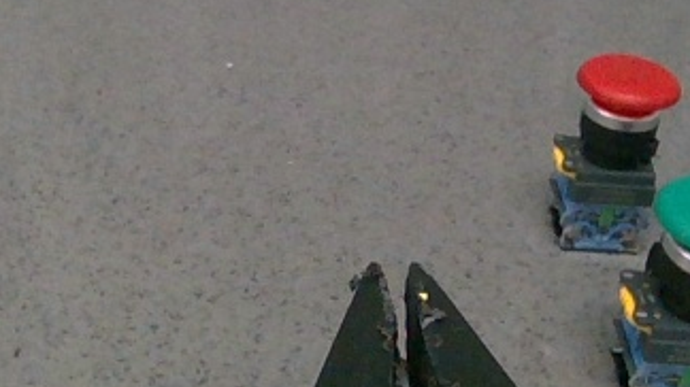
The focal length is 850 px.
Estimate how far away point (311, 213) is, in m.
0.372
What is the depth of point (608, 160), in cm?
33.5
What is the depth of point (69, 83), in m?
0.473
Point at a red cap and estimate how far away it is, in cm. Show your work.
Pixel: (627, 86)
Edge pixels: (582, 86), (680, 86)
Span in pixels = 680 - 582 = 98 px
Actual span ~ 3.7 cm
Depth = focal length * actual span / span in pixels = 850 * 3.7 / 98 = 32.1 cm
